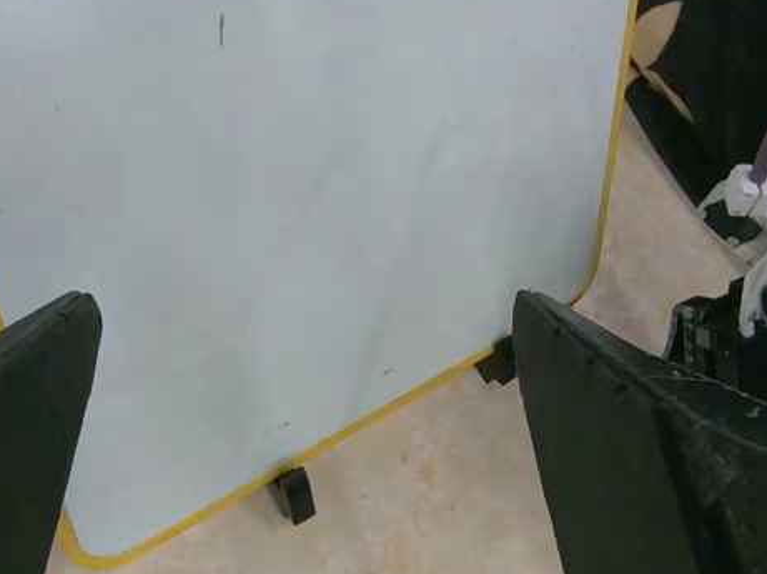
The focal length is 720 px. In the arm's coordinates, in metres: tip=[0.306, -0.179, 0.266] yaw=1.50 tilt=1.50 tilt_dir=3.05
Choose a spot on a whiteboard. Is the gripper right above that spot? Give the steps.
Whiteboard: pixel (258, 55)
Spot straight below the gripper: (170, 552)
Gap right in the picture ≈ -0.003 m
Gap up in the picture ≈ 0.133 m
Picture right, in the arm's axes = (cos(yaw), sin(yaw)) = (cos(1.50), sin(1.50)) = (0.071, 0.997)
Picture up, in the arm's axes = (-sin(yaw), cos(yaw)) = (-0.997, 0.071)
Move = gap right × picture right + gap up × picture up = -0.003 × (0.071, 0.997) + 0.133 × (-0.997, 0.071) = (-0.133, 0.006) m
Target = tip + move = (0.306, -0.179) + (-0.133, 0.006) = (0.173, -0.173) m
Length of the move = √((-0.133)² + 0.006²) = 0.133 m
Lined up (within 0.02 m)? 0.133 ≥ 0.02, so no
